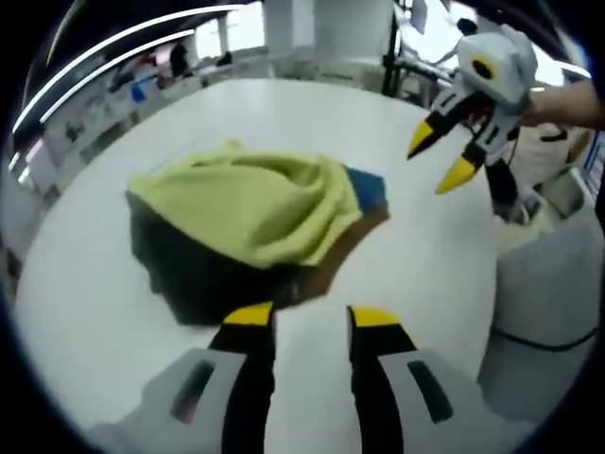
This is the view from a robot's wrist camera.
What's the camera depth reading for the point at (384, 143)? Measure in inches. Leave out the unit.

13

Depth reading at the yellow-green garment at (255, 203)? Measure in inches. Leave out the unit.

7

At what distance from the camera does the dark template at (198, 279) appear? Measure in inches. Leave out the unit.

5

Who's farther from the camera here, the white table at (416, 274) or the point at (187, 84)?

point at (187, 84)

